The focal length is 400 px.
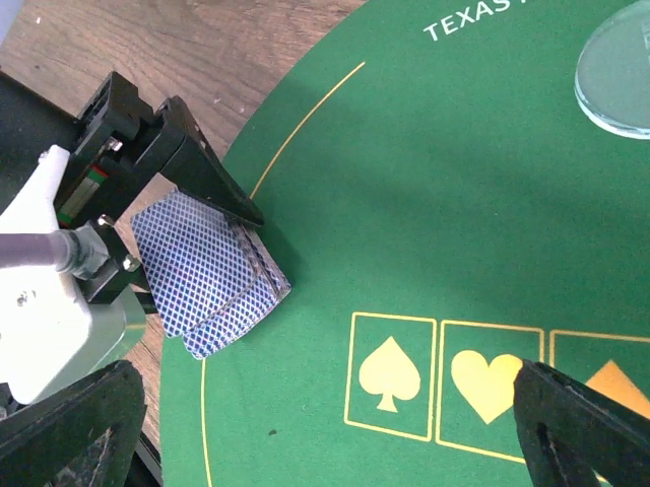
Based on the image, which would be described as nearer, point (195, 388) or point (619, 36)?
point (619, 36)

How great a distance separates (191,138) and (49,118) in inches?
2.22

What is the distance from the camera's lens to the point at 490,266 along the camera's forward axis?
18.3 centimetres

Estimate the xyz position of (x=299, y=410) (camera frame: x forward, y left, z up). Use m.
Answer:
(0.211, 0.013, -0.089)

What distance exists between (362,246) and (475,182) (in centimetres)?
6.5

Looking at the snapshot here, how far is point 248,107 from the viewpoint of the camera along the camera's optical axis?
26.9 cm

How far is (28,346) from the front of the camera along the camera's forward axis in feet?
0.388

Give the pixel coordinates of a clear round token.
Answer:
[622,81]

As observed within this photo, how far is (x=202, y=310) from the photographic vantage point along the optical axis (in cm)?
20.9

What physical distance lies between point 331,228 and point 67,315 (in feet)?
0.448

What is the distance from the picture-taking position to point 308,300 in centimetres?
22.1

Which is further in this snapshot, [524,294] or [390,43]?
[390,43]

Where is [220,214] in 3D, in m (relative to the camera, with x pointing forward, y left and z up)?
(0.220, 0.057, 0.016)

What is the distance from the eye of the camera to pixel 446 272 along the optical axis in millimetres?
191

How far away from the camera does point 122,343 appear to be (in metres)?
0.132

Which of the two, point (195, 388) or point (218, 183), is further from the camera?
point (195, 388)

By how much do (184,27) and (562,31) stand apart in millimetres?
268

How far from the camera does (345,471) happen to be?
195 millimetres
